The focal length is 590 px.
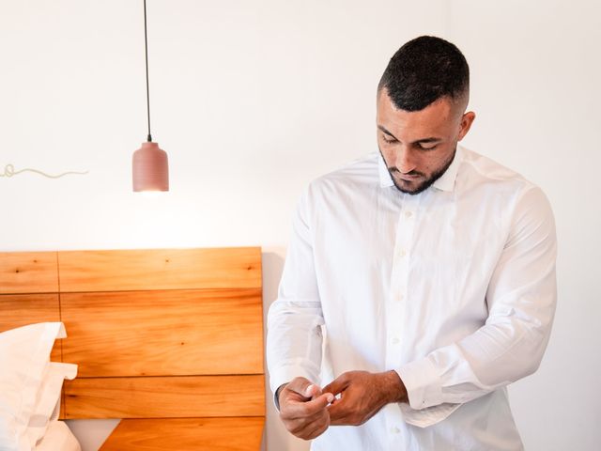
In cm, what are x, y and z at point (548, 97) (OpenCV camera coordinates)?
(85, -44, 201)

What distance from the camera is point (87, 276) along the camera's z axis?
203 centimetres

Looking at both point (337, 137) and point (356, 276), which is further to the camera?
point (337, 137)

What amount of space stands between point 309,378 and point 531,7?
1.54 meters

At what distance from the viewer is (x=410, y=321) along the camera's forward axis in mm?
1177

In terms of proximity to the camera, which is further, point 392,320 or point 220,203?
point 220,203

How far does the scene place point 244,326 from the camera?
2039 mm

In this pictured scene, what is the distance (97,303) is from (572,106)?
1.77 metres

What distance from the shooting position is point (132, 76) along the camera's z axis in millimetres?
2045

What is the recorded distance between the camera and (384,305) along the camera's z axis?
120 cm

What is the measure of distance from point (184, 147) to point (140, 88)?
253 millimetres

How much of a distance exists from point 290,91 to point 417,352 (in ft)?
3.81

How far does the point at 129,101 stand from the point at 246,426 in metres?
1.19

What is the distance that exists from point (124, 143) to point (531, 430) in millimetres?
1769

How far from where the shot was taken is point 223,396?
205 cm

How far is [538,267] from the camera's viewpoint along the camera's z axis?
3.71 feet

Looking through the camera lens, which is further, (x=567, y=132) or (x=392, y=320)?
(x=567, y=132)

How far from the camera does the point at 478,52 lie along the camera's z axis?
2004 millimetres

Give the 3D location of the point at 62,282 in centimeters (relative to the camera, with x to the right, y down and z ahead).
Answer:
(-83, 20, 204)

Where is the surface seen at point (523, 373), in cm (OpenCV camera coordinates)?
(42, 28, 112)

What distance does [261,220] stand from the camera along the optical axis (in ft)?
6.81
